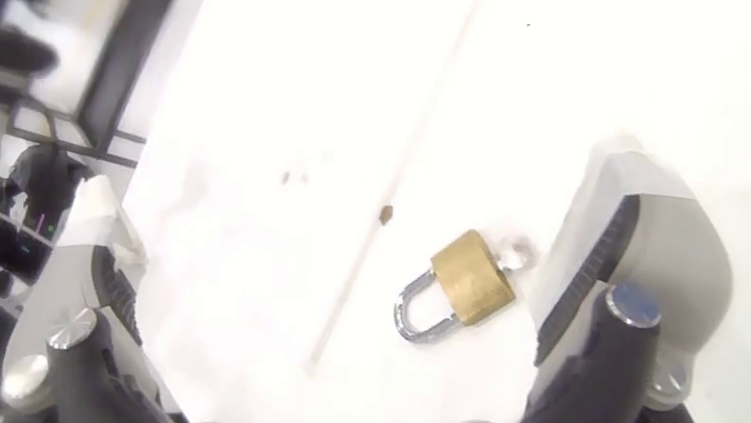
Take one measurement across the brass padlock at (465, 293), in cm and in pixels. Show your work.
Physical size ~ 4.5 cm
Opposite edges: (437, 253), (484, 319)
Size in pixels = sqrt((484 - 437)**2 + (319 - 253)**2) = 81 px
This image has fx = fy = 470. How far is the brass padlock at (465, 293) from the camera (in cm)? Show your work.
Distance = focal length * physical size / size in pixels = 470 * 4.5 / 81 = 26.1 cm
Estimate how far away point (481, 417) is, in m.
0.246
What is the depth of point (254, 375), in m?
0.366
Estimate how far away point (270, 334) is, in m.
0.364
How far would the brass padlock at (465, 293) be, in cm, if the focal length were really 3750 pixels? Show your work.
Distance = focal length * physical size / size in pixels = 3750 * 4.5 / 81 = 208.3 cm
